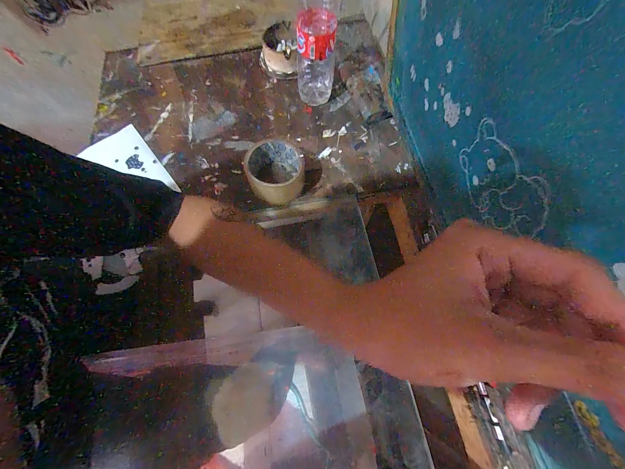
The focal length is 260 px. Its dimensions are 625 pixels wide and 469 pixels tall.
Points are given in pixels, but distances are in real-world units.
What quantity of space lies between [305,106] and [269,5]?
31.4 cm

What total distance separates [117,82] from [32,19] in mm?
410

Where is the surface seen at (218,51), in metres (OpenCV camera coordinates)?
(-0.192, -0.375, 0.538)

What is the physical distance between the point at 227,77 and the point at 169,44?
166 millimetres

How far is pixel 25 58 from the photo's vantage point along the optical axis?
28.72 inches

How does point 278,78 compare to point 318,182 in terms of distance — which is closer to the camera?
point 318,182

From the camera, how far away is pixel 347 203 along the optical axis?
42.3 cm

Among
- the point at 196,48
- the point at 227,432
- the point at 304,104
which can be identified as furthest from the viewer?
the point at 196,48

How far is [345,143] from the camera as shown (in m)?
0.458

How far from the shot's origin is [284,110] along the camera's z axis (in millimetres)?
477

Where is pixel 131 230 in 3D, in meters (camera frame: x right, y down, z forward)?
(-0.218, -0.005, 0.317)

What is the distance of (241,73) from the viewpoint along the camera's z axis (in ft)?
1.702

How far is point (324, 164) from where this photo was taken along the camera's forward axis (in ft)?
1.457

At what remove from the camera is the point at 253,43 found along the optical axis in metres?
0.535

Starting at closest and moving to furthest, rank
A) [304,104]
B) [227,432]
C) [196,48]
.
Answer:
[227,432]
[304,104]
[196,48]

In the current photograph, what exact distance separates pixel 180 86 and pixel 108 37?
407 millimetres

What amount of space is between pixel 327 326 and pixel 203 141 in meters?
0.382

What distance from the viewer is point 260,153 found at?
0.425 metres

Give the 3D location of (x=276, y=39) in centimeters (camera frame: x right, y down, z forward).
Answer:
(-7.2, -39.1, 52.8)

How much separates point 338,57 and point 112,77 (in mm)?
449

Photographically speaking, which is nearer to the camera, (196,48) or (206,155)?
(206,155)

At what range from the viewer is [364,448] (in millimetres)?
442

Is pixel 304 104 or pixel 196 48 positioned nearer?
pixel 304 104
